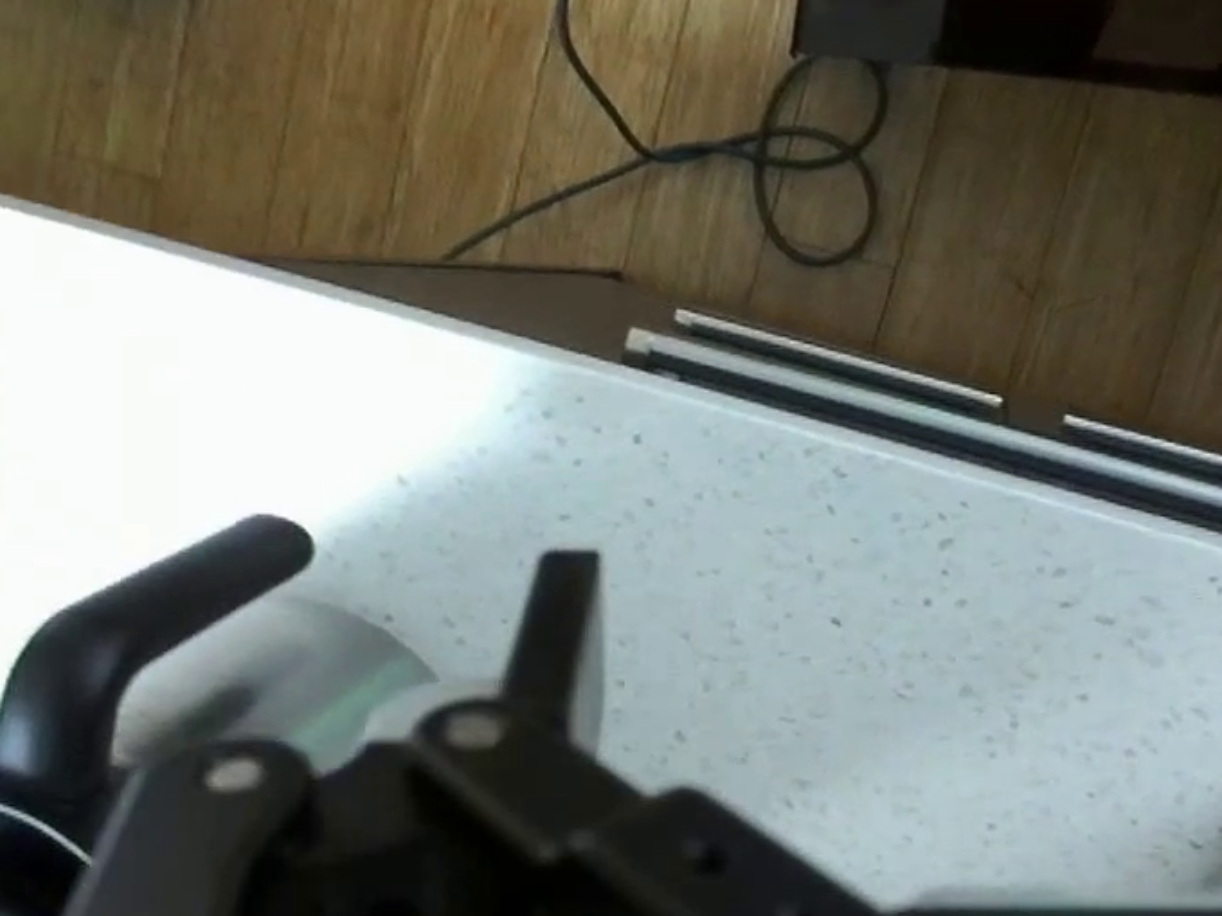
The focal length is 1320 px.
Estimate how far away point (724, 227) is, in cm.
135.9
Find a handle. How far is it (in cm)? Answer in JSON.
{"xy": [139, 639], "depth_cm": 33.5}
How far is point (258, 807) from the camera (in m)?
0.10
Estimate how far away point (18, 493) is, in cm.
50.4
